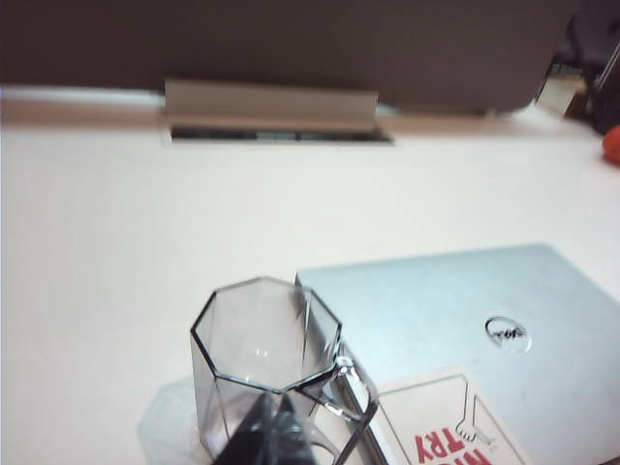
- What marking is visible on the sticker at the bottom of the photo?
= The sticker bears red lettering that includes the word "TRY", together with a line drawing of a hand.
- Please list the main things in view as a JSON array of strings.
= ["transparent cup with a handle", "silver laptop", "sticker with red lettering", "white table", "dark panel in the background", "red object at the right edge"]
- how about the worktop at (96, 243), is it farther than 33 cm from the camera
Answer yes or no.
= yes
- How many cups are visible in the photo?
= One cup.
